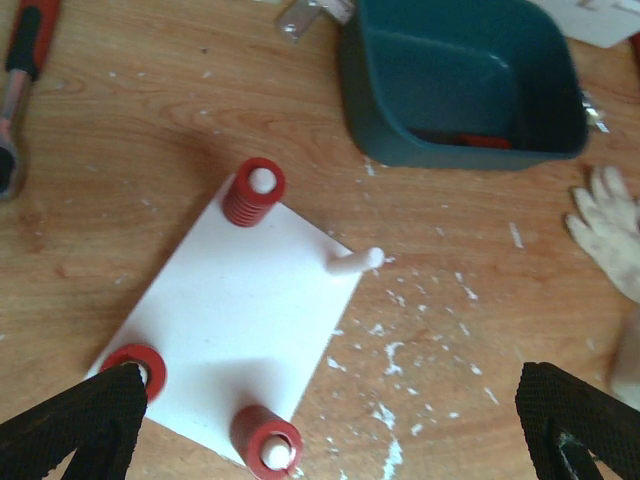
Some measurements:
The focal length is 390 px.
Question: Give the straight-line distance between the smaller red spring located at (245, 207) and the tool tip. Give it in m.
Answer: ~0.154 meters

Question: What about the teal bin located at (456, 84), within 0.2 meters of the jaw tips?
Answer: no

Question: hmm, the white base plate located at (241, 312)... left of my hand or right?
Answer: left

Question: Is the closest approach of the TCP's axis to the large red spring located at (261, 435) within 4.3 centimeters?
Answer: no

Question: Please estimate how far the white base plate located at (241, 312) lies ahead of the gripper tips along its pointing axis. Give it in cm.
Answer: ~13.9 centimeters

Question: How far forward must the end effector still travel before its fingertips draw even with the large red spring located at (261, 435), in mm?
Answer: ~61 millimeters

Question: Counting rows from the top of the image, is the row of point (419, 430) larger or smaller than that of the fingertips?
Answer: larger

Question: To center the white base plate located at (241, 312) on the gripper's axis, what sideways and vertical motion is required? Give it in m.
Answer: left by 0.058 meters; down by 0.078 meters

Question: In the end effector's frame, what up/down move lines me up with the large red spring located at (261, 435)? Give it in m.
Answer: down by 0.098 meters

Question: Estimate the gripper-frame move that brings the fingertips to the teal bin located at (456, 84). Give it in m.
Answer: right by 0.129 meters; up by 0.048 meters; forward by 0.362 meters

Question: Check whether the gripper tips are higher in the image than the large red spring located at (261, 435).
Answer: yes

